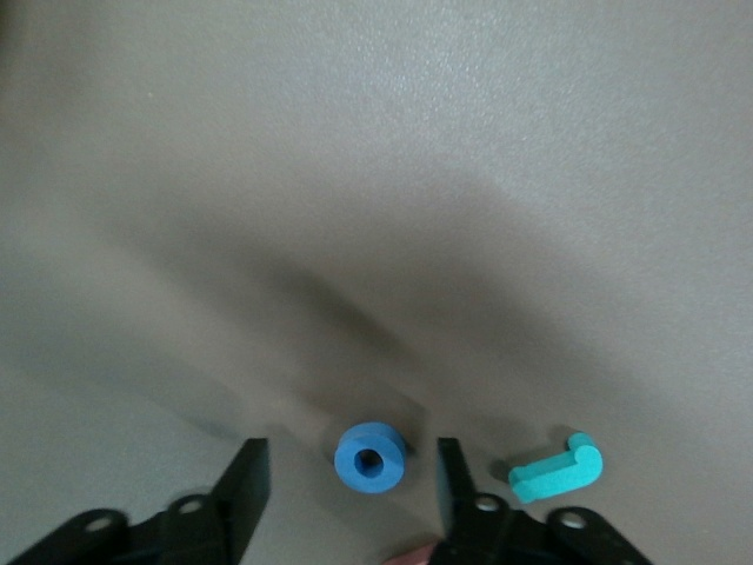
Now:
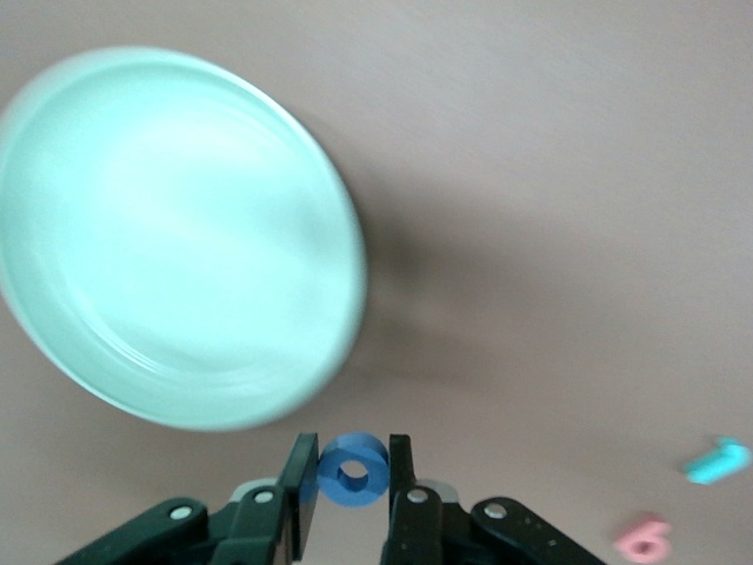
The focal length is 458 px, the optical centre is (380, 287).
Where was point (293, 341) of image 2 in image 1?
out of view
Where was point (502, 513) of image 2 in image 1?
on the gripper
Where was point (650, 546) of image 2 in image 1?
out of view
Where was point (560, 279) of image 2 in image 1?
[345, 70]
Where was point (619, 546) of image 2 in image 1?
out of view
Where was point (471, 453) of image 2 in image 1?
[163, 372]
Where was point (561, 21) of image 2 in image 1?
out of view
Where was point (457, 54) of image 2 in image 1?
out of view
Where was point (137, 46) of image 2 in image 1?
out of view
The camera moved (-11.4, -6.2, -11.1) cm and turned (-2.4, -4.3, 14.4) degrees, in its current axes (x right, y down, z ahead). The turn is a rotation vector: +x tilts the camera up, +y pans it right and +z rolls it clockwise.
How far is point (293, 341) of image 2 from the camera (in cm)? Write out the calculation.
Same point in image 1: out of view, so can't triangulate
Depth ≈ 25.9 cm
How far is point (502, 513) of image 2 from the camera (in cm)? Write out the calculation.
Same point in image 1: it moves with the camera, so can't triangulate
Depth ≈ 10.7 cm
